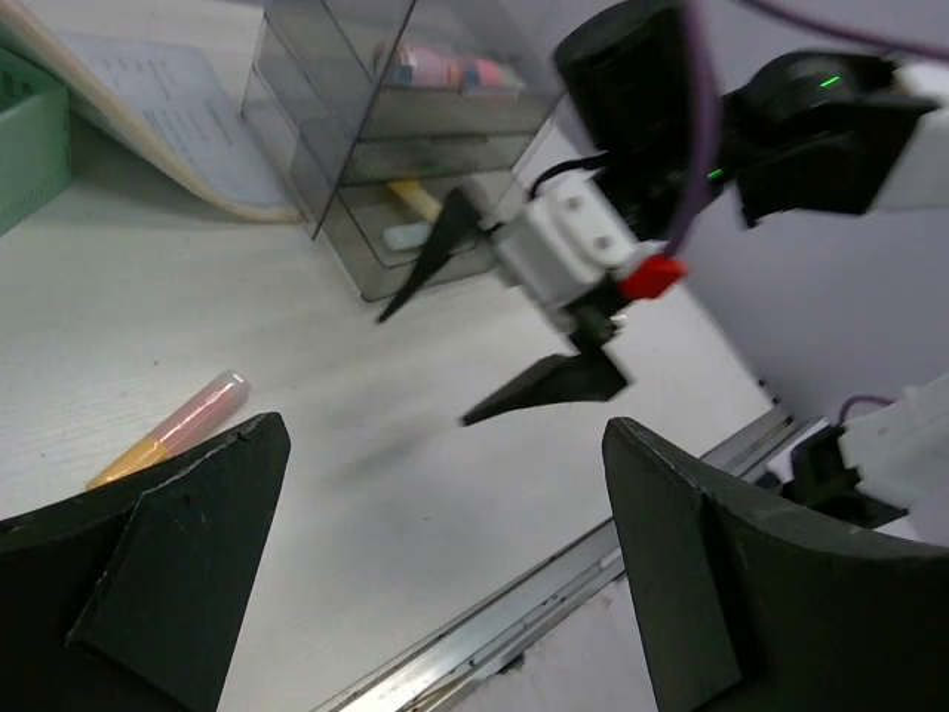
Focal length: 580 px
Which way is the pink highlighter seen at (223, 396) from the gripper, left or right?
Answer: left
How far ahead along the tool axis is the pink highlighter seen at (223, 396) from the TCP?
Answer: around 149 mm
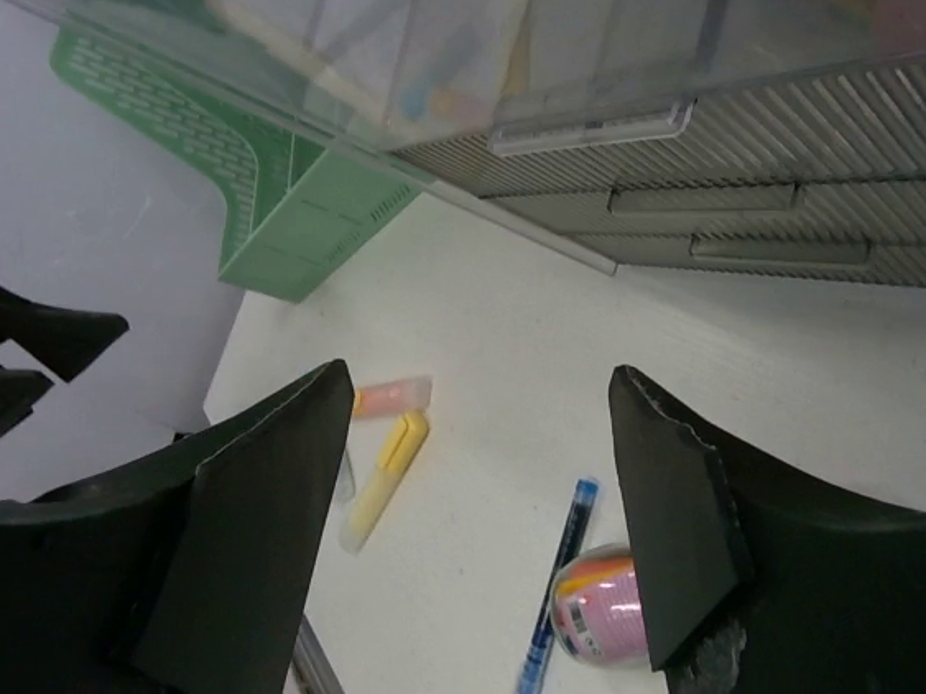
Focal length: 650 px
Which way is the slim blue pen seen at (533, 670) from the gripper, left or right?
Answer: right
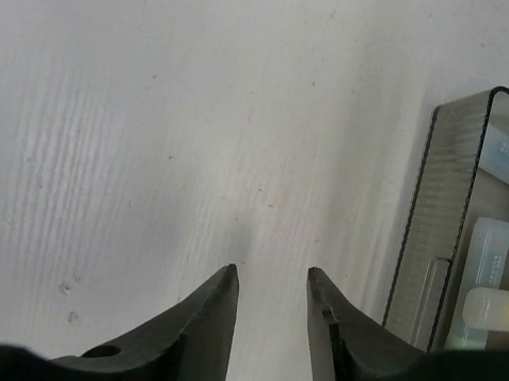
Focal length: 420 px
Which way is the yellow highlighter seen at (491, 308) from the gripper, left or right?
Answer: right
